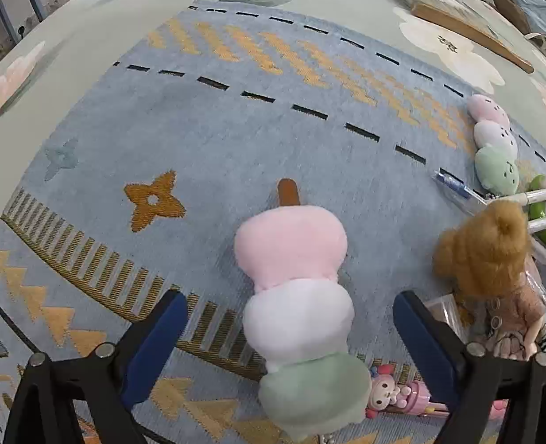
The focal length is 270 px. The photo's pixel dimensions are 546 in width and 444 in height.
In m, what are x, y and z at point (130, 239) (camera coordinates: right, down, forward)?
(-0.079, 0.010, 0.137)

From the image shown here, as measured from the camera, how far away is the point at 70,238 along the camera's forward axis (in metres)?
0.134

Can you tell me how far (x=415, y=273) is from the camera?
0.447 ft

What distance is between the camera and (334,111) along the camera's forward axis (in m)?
0.171

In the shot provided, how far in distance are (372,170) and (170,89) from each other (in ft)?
0.502

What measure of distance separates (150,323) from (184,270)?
0.047 metres

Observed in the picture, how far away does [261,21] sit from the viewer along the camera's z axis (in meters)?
0.214

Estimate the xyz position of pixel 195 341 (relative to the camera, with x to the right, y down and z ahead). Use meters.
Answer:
(-0.039, 0.058, 0.121)

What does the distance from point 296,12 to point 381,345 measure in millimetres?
303

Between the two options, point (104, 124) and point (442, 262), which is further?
point (104, 124)

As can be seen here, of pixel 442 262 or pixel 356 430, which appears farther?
pixel 442 262

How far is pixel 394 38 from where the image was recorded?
0.721ft

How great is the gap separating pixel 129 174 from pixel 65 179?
5.6 cm

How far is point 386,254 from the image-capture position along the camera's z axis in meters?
0.139

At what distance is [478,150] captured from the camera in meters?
0.165

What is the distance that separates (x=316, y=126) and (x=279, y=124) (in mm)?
24

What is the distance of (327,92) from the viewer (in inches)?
6.98

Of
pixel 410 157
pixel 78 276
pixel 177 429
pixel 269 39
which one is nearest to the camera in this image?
pixel 177 429

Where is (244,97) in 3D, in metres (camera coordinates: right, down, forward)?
(-0.021, -0.084, 0.173)

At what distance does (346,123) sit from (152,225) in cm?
13.6

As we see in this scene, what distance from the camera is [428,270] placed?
13.7 centimetres

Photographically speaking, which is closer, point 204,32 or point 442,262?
point 442,262

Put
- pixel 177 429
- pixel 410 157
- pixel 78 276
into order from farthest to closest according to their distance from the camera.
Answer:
pixel 410 157 > pixel 78 276 > pixel 177 429
